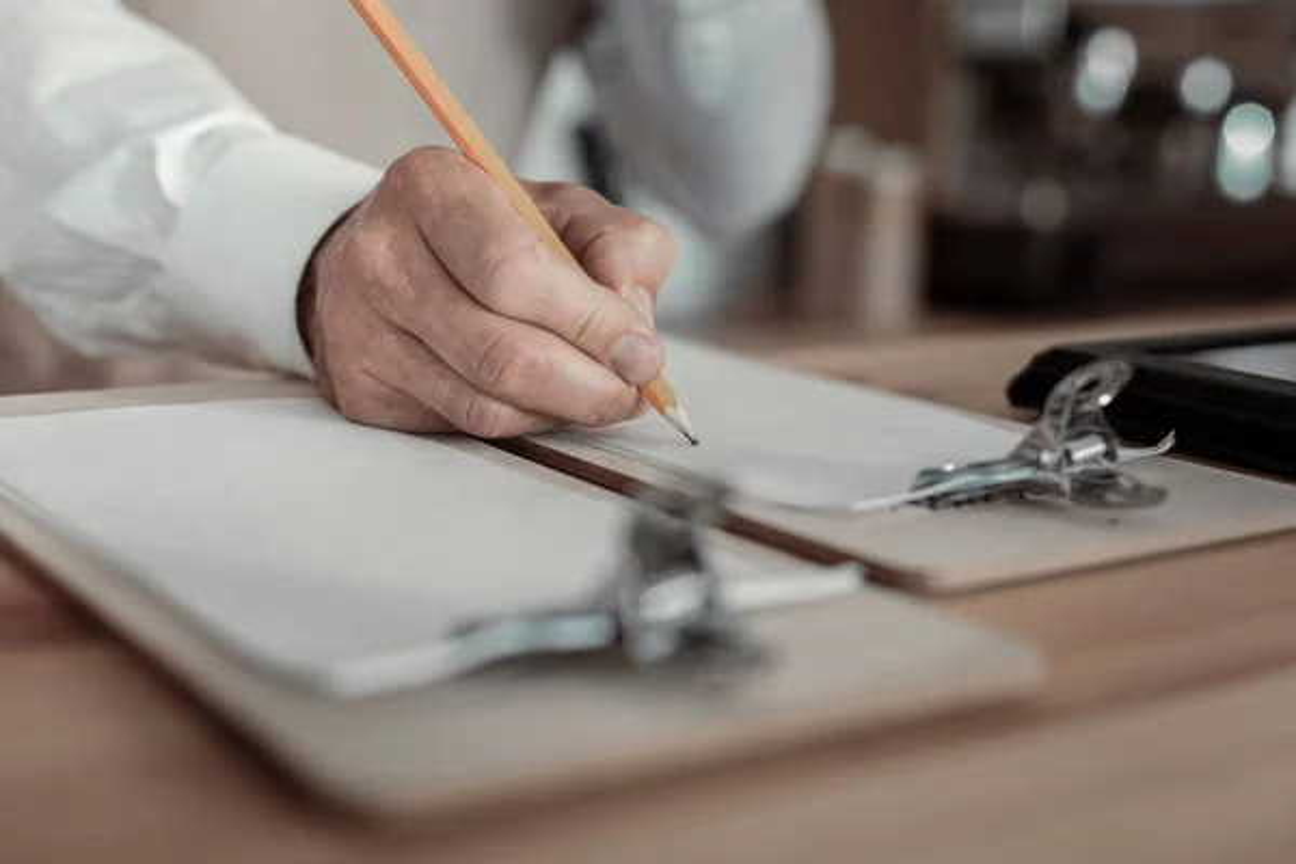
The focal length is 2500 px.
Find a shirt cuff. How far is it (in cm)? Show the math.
Pixel: (264, 238)
Edge pixels: (232, 333), (297, 139)
Size in the image = √((297 − 232)² + (333 − 139)²) = 205 px
True size ≈ 7.0 cm
Depth = focal length × true size / size in the image = 2500 × 7.0 / 205 = 85.4 cm
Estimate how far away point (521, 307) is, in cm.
70.9
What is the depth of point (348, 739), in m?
0.50
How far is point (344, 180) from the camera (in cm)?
84.9
